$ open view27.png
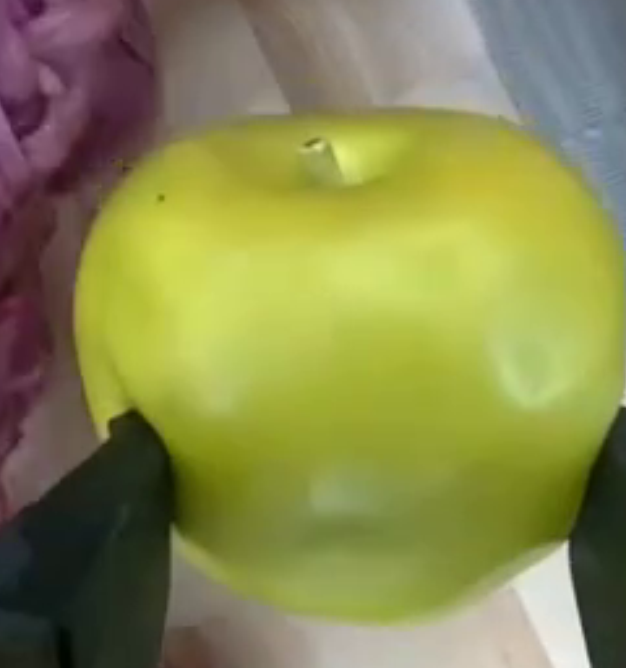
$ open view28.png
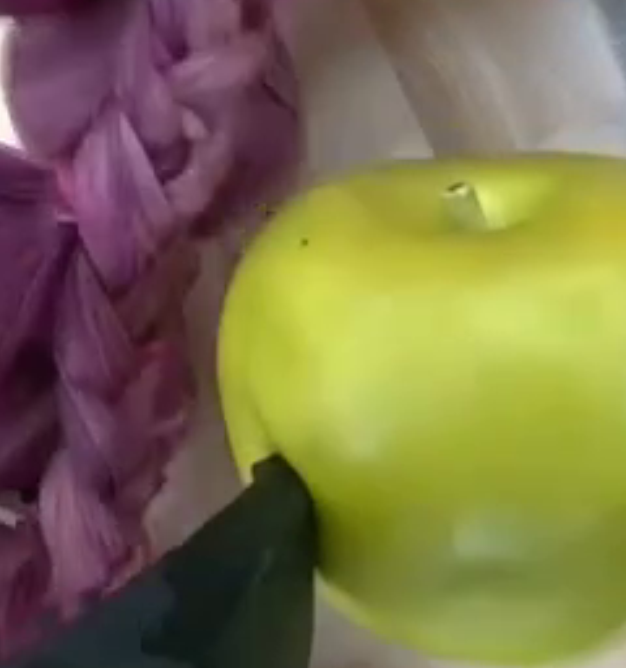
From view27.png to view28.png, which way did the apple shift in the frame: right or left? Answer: right
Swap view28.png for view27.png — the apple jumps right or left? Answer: left
